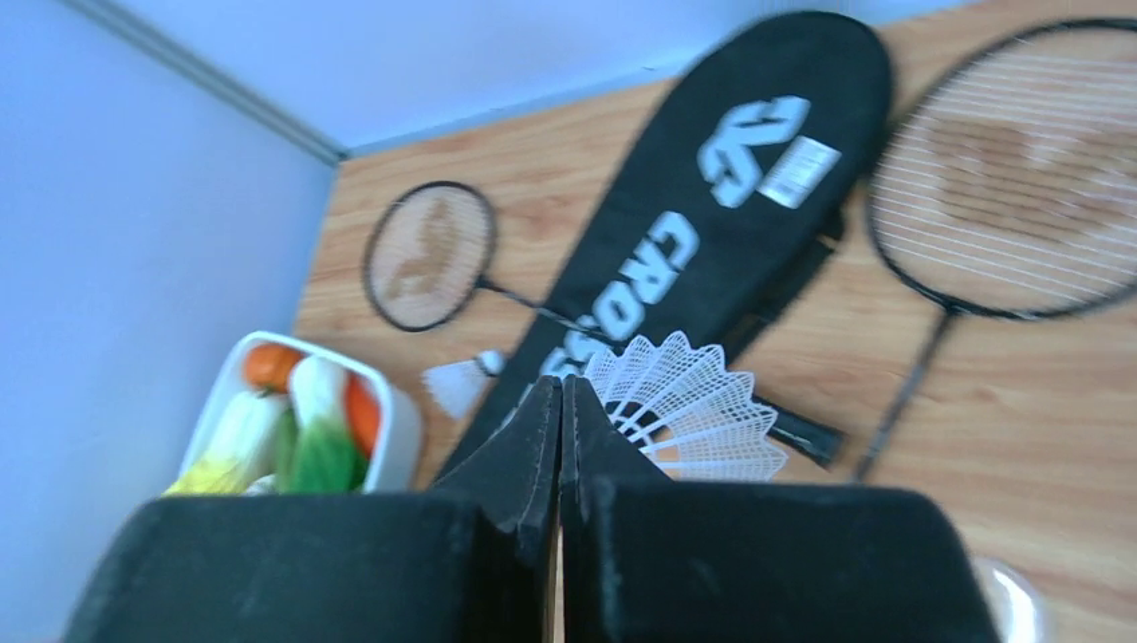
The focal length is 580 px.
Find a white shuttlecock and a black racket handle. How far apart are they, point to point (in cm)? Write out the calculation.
White shuttlecock: pixel (456, 381), depth ≈ 59.6 cm
Black racket handle: pixel (803, 434), depth ≈ 41.0 cm
Gap in the image plane ≈ 28.3 cm
Depth gap = 59.6 − 41.0 = 18.6 cm
Distance = √(gap in the image plane² + depth gap²) = √(28.3² + 18.6²) = 33.9 cm
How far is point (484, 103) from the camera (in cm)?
77.0
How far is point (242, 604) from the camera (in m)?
0.030
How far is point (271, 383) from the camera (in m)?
0.745
